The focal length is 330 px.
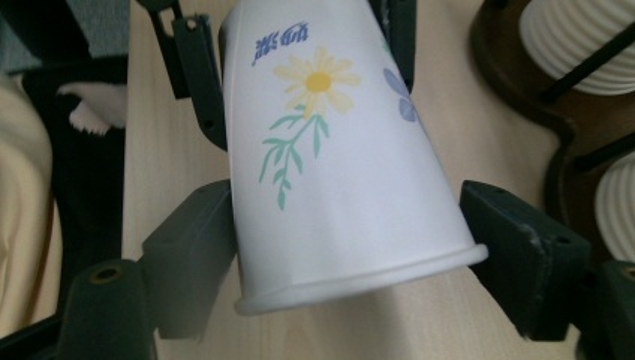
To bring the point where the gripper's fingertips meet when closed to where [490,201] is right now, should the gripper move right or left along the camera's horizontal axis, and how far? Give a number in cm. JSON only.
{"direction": "right", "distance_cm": 3.2}

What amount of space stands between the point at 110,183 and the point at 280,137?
0.194 metres

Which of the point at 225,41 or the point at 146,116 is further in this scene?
the point at 146,116

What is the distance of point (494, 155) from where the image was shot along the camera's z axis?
0.543 feet

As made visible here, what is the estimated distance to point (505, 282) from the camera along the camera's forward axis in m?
0.073

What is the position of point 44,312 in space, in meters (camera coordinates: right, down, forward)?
(-0.142, 0.069, 0.169)

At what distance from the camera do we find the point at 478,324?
0.139 m

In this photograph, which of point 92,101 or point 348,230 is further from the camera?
point 92,101

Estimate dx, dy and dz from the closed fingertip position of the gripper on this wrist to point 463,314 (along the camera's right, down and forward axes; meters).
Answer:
(0.055, 0.052, 0.028)

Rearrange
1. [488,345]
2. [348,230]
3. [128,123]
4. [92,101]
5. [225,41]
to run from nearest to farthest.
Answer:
[348,230], [225,41], [488,345], [128,123], [92,101]

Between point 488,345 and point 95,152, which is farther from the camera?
point 95,152

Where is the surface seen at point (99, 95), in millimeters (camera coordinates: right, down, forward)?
(-169, -66, 252)

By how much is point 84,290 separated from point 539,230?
0.085 m

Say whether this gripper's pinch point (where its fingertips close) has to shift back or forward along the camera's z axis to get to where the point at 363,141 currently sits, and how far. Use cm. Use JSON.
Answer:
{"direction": "back", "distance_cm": 4.6}

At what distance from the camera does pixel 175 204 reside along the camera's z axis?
0.151 metres

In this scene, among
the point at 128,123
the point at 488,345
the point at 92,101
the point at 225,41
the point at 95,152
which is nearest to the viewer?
the point at 225,41

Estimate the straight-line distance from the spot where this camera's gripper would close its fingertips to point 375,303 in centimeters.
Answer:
5.7

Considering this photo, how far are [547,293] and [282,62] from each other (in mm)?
72

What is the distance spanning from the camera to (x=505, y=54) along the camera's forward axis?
0.175 meters

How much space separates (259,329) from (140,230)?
0.228ft

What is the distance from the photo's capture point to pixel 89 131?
0.746ft

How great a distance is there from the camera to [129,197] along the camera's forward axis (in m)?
0.152

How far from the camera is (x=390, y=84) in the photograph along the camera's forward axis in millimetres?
74

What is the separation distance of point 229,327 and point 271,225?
3.75 inches

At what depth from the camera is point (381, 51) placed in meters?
0.077

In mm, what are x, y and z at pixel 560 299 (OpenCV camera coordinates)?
(47, 23, 63)

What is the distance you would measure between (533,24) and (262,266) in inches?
7.50
